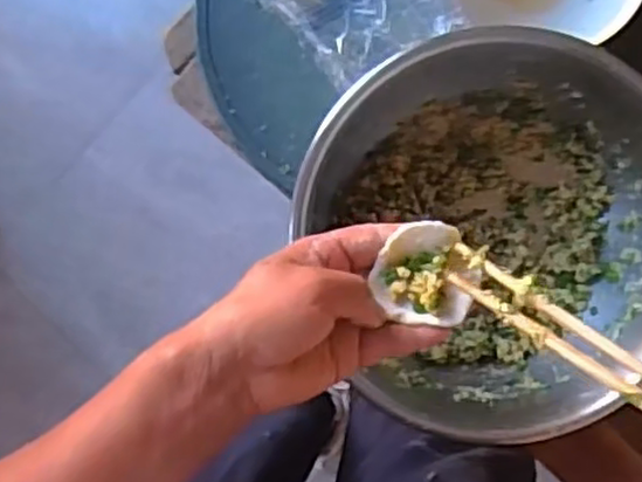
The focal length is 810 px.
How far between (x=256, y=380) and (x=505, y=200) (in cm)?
30.8

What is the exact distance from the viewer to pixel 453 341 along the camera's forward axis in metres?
0.618

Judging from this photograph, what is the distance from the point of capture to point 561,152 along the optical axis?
61.2 cm

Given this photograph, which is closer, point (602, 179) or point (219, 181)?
point (602, 179)

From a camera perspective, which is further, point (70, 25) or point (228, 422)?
point (70, 25)

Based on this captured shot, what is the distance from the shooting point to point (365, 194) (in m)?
0.613

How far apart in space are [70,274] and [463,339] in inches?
31.31

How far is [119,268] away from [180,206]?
13.4 centimetres

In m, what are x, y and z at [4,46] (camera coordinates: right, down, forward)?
(-0.475, -0.292, 1.253)

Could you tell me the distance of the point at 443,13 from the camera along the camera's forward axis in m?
0.619

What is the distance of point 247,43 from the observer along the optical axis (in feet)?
2.097

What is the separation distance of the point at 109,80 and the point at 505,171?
823 mm

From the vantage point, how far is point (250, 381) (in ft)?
1.262

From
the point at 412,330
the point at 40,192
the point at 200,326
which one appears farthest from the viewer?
the point at 40,192

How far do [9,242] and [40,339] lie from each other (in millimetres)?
151

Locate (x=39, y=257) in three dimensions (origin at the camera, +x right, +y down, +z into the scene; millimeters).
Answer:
(-419, 26, 1237)

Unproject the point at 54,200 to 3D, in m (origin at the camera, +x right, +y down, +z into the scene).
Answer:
(-0.401, -0.061, 1.250)

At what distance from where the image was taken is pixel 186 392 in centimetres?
37.3

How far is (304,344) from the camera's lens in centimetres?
39.1

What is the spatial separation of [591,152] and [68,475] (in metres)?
0.436

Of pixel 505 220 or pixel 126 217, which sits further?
pixel 126 217

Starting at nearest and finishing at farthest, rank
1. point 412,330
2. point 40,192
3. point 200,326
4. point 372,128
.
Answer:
point 200,326, point 412,330, point 372,128, point 40,192

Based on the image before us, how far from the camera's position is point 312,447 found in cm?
103.4
